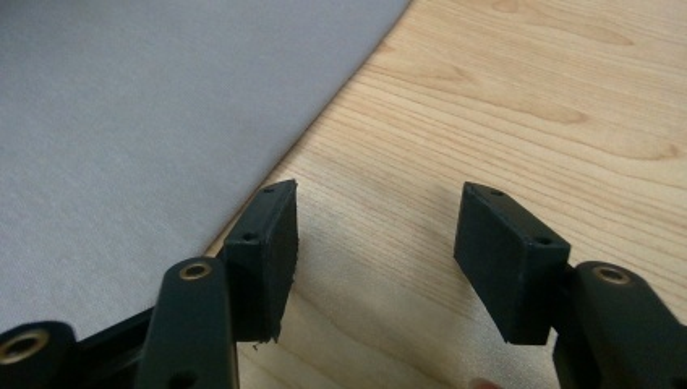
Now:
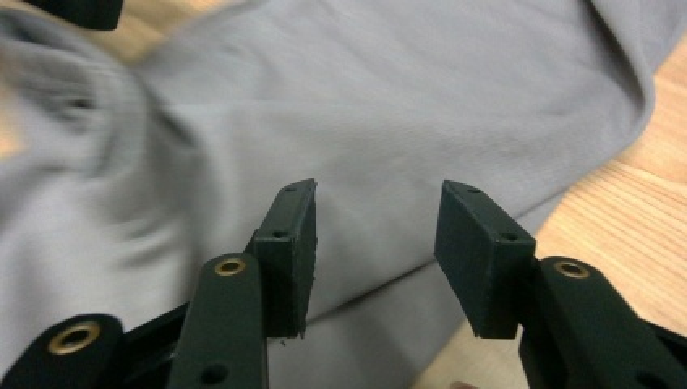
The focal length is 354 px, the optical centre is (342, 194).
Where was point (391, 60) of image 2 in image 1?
out of view
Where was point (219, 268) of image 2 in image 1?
on the gripper
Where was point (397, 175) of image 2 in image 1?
[84, 93]
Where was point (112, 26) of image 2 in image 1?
moved
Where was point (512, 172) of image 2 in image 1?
[203, 69]
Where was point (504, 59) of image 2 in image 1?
out of view
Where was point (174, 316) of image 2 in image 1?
on the gripper
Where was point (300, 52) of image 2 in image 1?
out of view
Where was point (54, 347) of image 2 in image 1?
on the gripper
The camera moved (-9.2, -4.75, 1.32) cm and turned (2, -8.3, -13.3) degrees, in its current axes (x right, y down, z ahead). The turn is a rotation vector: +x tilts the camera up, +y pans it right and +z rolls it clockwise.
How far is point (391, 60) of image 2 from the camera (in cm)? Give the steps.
Match in image 1: out of view, so can't triangulate
Depth ~ 17.5 cm
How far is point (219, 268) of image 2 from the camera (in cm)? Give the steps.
Match in image 1: it moves with the camera, so can't triangulate
Depth ~ 6.7 cm
